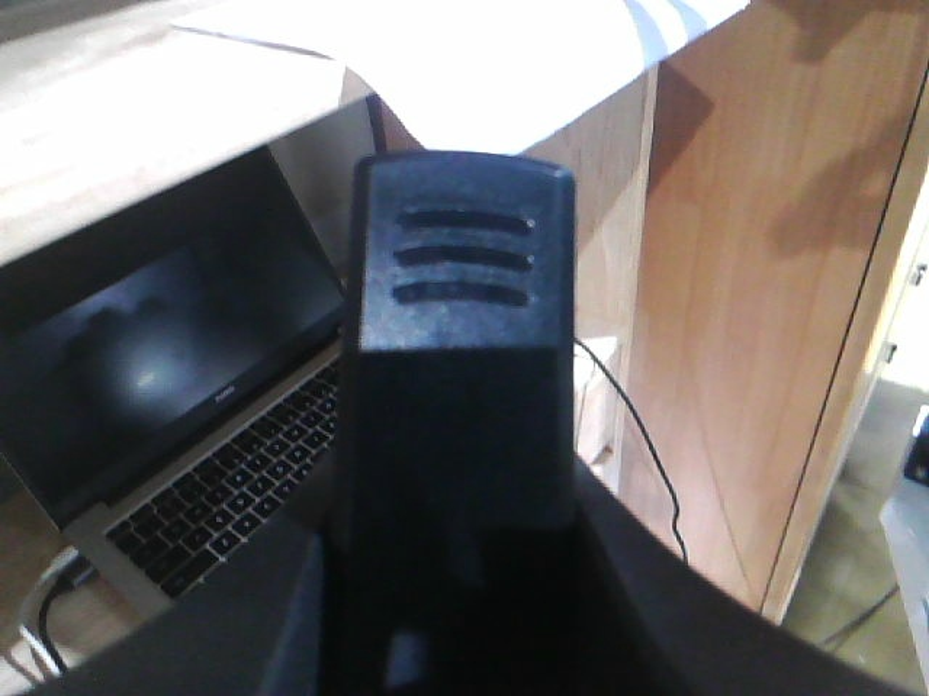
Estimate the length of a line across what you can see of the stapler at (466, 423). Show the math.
True size ≈ 3.0 cm
Opposite edges: (340, 421), (571, 426)
Apparent size = √((571 - 340)² + (426 - 421)²) = 231 px
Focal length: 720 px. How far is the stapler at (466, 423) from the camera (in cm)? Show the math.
Depth = focal length × true size / apparent size = 720 × 3.0 / 231 = 9.4 cm
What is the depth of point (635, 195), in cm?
61.3
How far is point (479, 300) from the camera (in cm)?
9.5
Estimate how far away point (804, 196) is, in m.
0.676
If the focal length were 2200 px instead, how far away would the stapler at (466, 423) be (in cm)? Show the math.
Depth = focal length × true size / apparent size = 2200 × 3.0 / 231 = 28.6 cm
